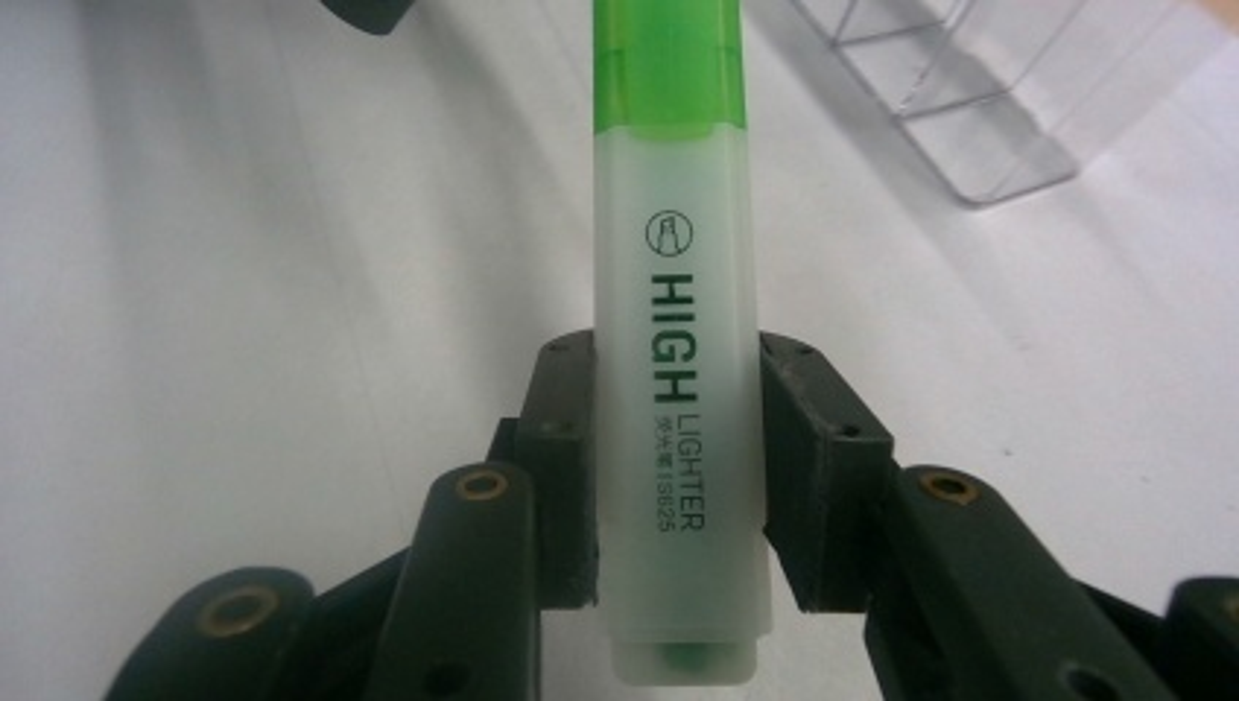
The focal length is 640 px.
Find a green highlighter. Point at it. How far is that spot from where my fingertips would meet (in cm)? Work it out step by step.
Where the fingertips would meet: pixel (668, 387), depth ≈ 11.2 cm
Green highlighter: pixel (676, 413), depth ≈ 7.9 cm
Forward = object depth − fingertip depth = 7.9 − 11.2 = -3.3 cm
Right of the fingertips ≈ -0.2 cm
Down from the fingertips ≈ 0.1 cm
Straight-line distance = √(forward² + right² + down²) = √((-3.3)² + (-0.2)² + 0.1²) = 3.3 cm
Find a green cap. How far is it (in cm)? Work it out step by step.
Location: (667, 65)
Opposite edges: (594, 68), (740, 68)
Apparent size = 740 − 594 = 146 px
True size ≈ 1.9 cm
Distance = focal length × true size ÷ apparent size = 640 × 1.9 ÷ 146 = 8.3 cm
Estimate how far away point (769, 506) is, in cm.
8.5
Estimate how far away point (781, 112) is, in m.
0.224
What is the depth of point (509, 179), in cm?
19.3
